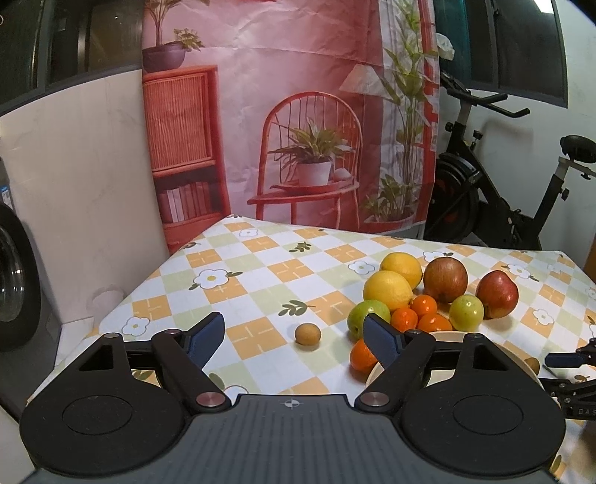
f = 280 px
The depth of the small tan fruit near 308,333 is 29.2 cm.
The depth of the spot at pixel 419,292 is 37.9 cm.
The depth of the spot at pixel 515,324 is 29.0 cm.
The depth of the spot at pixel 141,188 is 94.9 cm.
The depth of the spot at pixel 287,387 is 24.9 cm.
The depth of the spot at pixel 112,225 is 94.4 cm.
